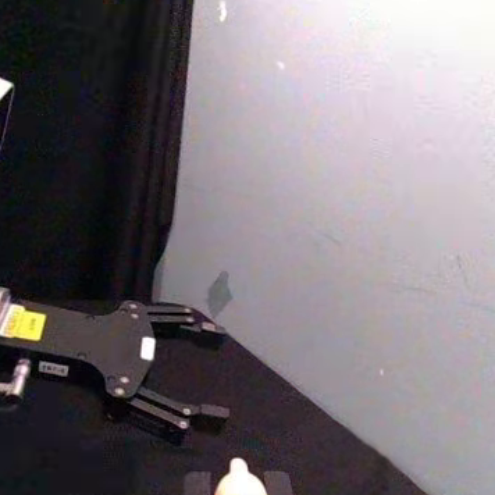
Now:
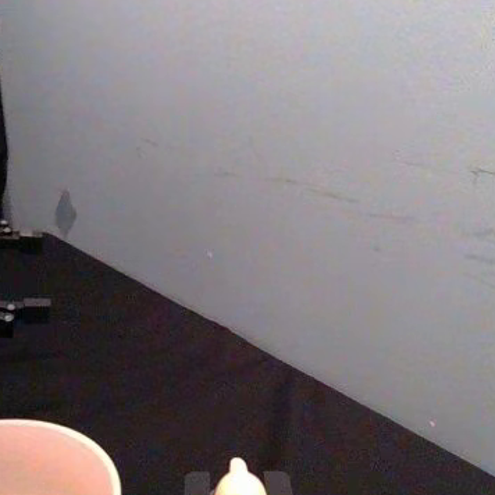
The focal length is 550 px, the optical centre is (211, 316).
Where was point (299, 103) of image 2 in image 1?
out of view
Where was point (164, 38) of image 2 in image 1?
[372, 138]
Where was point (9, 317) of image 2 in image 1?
[183, 424]
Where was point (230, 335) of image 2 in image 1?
[392, 469]
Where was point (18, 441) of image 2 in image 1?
out of view
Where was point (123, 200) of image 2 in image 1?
[287, 293]
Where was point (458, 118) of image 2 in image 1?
out of view
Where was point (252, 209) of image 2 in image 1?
[447, 334]
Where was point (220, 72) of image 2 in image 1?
[434, 181]
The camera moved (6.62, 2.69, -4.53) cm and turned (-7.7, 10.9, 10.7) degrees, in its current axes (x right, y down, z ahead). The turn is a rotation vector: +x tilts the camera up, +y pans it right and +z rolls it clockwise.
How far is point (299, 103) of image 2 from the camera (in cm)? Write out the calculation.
Match in image 1: out of view, so can't triangulate
Depth: about 48.2 cm
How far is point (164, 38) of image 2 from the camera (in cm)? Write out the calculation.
Match in image 1: (372, 138)
Lens distortion: small
Without the rotation = (372, 138) rotated by (7.7, -10.9, -10.7) degrees = (226, 41)
Parallax in x = 226 - 164 = 62 px
Pixels from centre = 226 - 211 = 15 px
Depth = (focal length * move right - pixels from centre * move ahead) / parallax = (550 * 6.62 - 15 * (-4.53)) / 62 = (3641 - (-67.95)) / 62 = 3708.95 / 62 = 59.8 cm
